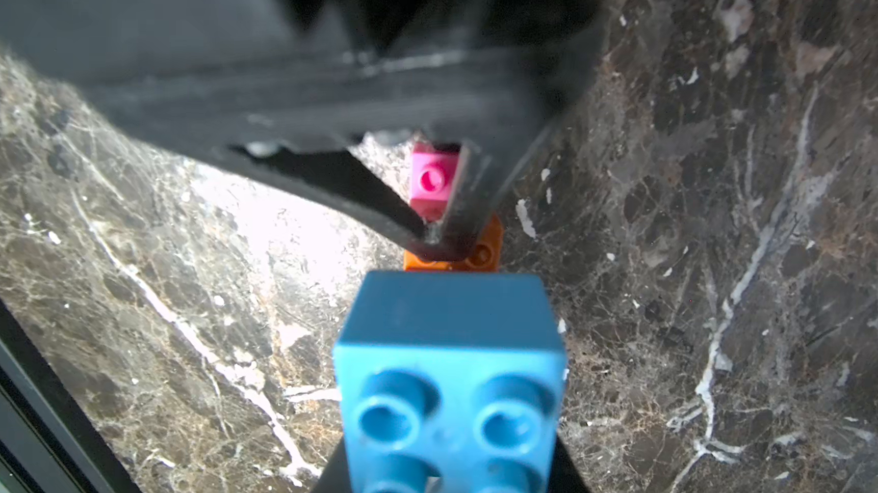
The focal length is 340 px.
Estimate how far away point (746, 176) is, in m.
0.147
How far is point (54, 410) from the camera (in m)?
0.183
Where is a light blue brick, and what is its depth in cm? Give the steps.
Position in the image: (451, 366)
Endpoints: (337, 385), (564, 385)
Apparent size = 564 - 337 = 227 px
True size ~ 3.2 cm
Distance = focal length * true size / apparent size = 340 * 3.2 / 227 = 4.8 cm
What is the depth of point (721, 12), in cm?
12.6
